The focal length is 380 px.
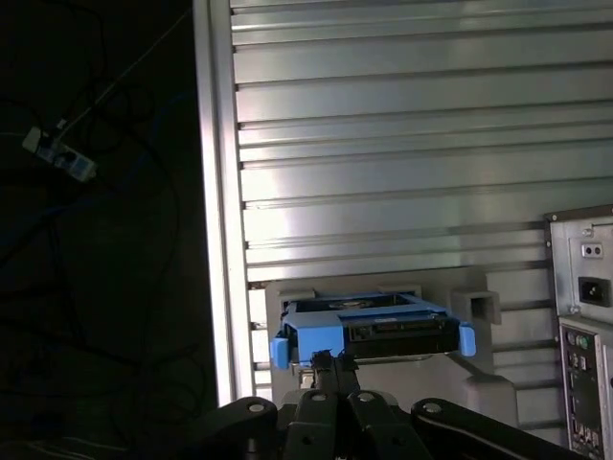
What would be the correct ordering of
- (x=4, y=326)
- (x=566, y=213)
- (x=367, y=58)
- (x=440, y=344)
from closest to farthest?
(x=440, y=344)
(x=566, y=213)
(x=367, y=58)
(x=4, y=326)

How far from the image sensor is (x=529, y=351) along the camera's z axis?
1.218ft

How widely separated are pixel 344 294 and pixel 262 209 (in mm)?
114

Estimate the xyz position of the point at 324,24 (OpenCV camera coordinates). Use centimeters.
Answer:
(1.8, -21.2, 37.9)

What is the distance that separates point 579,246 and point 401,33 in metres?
0.268

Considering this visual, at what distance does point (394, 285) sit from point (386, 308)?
0.352 feet

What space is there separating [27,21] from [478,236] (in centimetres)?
146.7

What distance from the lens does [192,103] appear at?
117.6 centimetres

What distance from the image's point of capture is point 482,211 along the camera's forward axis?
376 mm

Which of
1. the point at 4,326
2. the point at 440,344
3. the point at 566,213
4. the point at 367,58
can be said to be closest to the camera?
the point at 440,344

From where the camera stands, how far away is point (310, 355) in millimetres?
212

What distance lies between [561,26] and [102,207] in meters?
1.178

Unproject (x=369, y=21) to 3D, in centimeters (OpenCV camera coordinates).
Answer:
(6.3, -21.5, 38.0)

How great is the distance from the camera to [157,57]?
1179mm

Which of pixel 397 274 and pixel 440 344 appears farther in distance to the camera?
pixel 397 274

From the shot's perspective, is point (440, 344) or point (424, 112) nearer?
point (440, 344)

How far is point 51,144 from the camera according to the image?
112.4cm

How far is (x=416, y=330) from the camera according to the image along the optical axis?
0.719 feet

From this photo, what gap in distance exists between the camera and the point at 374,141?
37.6 centimetres

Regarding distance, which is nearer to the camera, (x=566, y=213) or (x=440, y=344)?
(x=440, y=344)

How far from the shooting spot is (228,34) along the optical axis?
376 mm

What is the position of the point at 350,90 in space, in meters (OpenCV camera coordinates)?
(0.044, -0.144, 0.377)

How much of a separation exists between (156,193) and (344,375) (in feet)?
3.738
